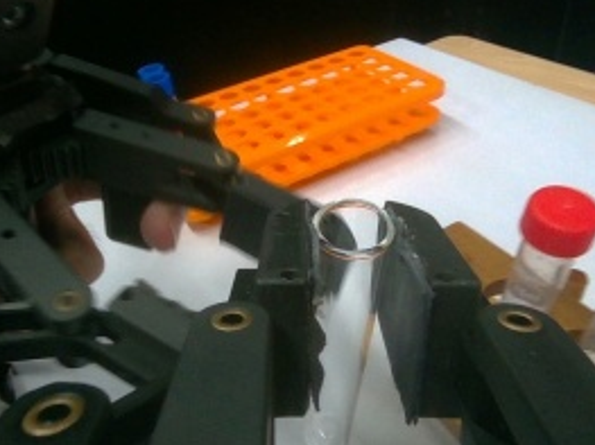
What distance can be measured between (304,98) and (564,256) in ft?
0.99

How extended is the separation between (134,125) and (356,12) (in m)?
1.37

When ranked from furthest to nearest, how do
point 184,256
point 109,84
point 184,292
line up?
1. point 184,256
2. point 184,292
3. point 109,84

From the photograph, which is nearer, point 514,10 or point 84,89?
point 84,89

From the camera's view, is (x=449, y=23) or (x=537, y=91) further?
(x=449, y=23)

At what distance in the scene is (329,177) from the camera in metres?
0.40

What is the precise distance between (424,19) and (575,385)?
171.4 centimetres

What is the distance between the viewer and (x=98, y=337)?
109 mm

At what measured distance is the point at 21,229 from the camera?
0.374 ft

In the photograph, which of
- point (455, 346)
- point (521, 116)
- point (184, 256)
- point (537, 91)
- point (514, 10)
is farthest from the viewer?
point (514, 10)

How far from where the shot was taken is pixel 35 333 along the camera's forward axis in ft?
0.33

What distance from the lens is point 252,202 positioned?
0.14 metres

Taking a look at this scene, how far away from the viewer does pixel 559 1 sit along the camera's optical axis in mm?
1341

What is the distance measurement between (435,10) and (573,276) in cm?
155.5

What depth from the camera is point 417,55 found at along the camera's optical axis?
57.2 centimetres

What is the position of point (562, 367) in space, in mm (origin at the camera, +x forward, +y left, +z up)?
(59, -32, -17)

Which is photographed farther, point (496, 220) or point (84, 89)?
point (496, 220)

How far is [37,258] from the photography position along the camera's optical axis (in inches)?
4.29

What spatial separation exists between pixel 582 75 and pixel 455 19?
1.14 m

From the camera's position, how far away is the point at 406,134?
0.41 meters

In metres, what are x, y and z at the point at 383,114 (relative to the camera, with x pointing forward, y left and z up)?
(0.383, -0.067, 0.085)

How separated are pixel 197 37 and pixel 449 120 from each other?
0.79 meters

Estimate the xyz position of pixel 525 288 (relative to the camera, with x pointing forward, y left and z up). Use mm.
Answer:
(157, -73, -21)
